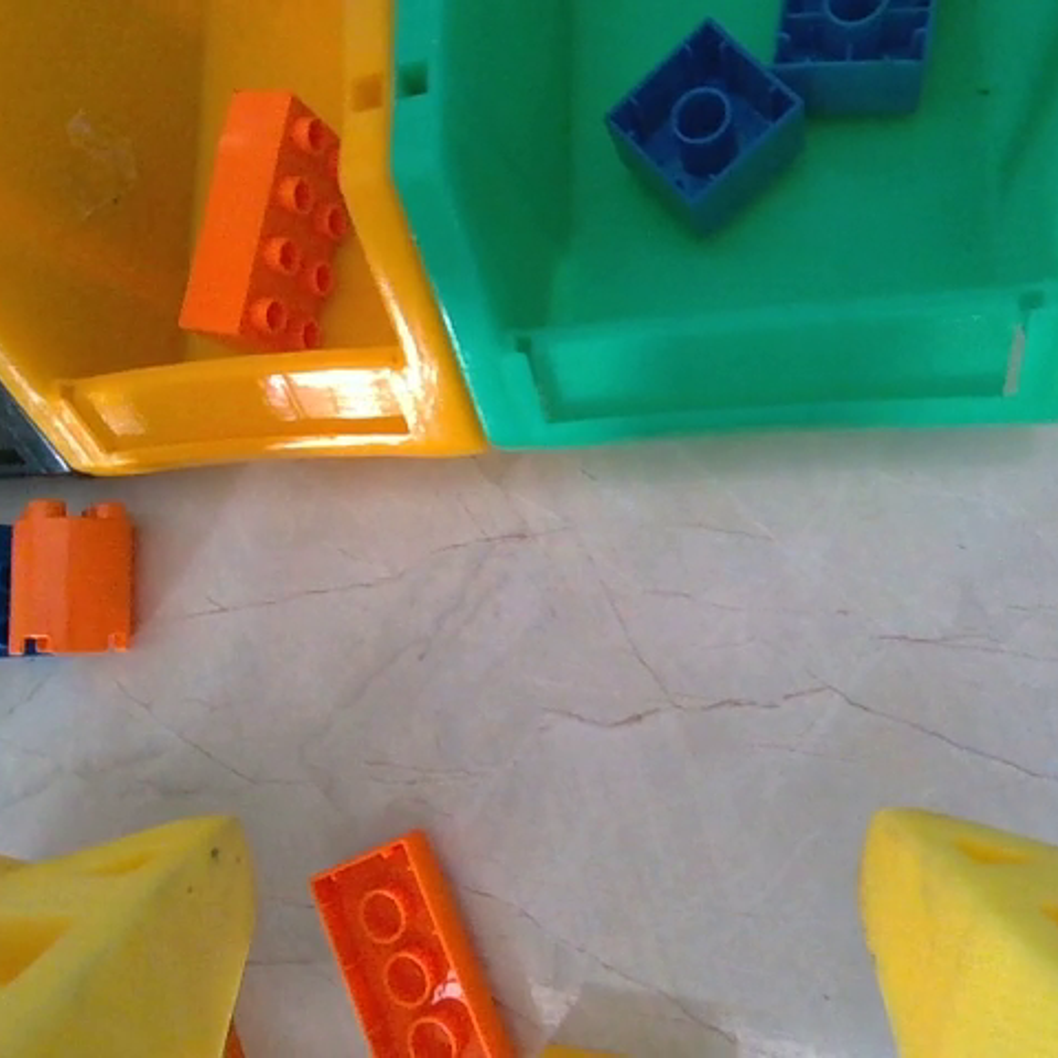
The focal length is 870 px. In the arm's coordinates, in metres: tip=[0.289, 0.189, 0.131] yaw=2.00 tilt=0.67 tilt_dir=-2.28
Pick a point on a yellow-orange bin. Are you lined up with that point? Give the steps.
Yellow-orange bin: at (45, 155)
Where the gripper would land if lowered vertically: (711, 744)
Error right in the picture: about -0.149 m
Error up in the picture: about 0.146 m
Picture right, in the arm's axes = (cos(yaw), sin(yaw)) = (cos(2.00), sin(2.00)) = (-0.416, 0.909)
Picture up, in the arm's axes = (-sin(yaw), cos(yaw)) = (-0.909, -0.416)
Move = error right * picture right + error up * picture up = -0.149 * (-0.416, 0.909) + 0.146 * (-0.909, -0.416) = (-0.071, -0.196) m
New position = tip + move = (0.289, 0.189) + (-0.071, -0.196) = (0.218, -0.007) m
Distance to move = sqrt((-0.071)^2 + (-0.196)^2) = 0.208 m
Lined up (within 0.02 m)? 0.208 >= 0.02, so no
